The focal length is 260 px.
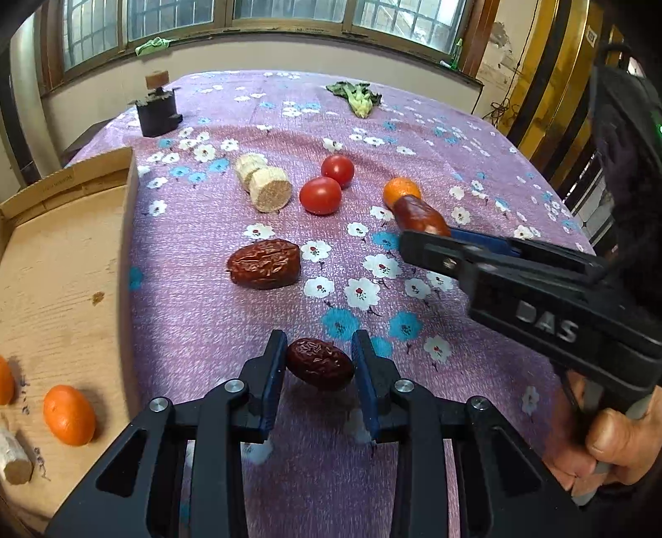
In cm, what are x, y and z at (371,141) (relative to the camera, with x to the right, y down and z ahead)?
(5.3, -16.2, 29.8)

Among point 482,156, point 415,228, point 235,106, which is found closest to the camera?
point 415,228

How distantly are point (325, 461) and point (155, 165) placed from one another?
0.298 meters

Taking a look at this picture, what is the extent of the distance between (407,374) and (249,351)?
0.089 meters

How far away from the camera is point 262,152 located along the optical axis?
23.5cm

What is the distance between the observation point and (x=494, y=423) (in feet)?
0.181

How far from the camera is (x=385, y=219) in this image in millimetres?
208

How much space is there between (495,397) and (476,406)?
103mm

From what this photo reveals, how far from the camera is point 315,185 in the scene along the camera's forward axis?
0.609 ft

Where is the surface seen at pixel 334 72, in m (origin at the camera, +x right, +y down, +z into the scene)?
(0.029, -0.947, 0.981)

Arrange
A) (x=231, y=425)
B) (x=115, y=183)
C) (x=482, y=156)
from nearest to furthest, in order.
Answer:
(x=231, y=425)
(x=115, y=183)
(x=482, y=156)

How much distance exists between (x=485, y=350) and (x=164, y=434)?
18.6cm

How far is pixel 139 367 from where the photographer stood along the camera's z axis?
4.19 inches

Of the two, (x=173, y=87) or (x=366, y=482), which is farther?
(x=173, y=87)

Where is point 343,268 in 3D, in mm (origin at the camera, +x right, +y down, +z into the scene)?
(9, 0, 171)

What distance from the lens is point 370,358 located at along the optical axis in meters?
0.097

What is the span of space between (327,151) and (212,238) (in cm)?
14.9

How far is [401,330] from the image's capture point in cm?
15.0

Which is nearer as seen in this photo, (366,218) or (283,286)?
(283,286)

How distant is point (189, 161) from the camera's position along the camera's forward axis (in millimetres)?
221

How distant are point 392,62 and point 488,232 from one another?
120.0 centimetres

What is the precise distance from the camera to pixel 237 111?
0.313 meters
